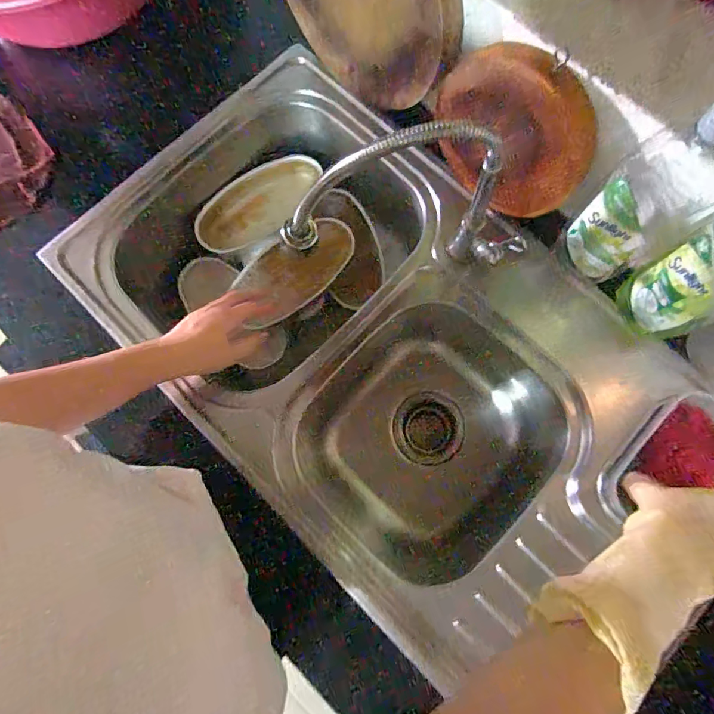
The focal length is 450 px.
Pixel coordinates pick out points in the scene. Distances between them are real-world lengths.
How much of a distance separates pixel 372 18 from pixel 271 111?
0.653 feet

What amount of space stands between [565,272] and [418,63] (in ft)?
1.09

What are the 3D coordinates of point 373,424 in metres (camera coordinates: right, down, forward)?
(0.030, 0.110, 0.748)

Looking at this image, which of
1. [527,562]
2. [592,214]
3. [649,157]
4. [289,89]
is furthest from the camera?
[289,89]

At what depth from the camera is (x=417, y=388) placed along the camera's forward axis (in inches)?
29.11

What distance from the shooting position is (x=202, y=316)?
529 millimetres

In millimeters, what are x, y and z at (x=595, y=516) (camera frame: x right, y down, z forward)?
(283, 187, 520)

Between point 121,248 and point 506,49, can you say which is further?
point 121,248

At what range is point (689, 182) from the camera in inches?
14.96

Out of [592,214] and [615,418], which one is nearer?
[592,214]

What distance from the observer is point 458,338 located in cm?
71.0

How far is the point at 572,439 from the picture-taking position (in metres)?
0.58

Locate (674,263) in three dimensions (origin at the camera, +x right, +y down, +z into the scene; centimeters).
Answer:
(33.0, -9.7, 43.5)

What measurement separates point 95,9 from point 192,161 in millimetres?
211

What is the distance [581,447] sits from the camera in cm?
56.4

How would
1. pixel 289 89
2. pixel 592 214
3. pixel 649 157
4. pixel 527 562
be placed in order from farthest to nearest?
pixel 289 89, pixel 527 562, pixel 592 214, pixel 649 157

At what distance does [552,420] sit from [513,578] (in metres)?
0.21

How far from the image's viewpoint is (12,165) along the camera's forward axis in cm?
64.4

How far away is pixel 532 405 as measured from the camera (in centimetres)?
64.1

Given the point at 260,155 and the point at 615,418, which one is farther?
the point at 260,155

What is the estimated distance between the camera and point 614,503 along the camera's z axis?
1.689 ft

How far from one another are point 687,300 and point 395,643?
0.47m

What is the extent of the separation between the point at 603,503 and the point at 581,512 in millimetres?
27
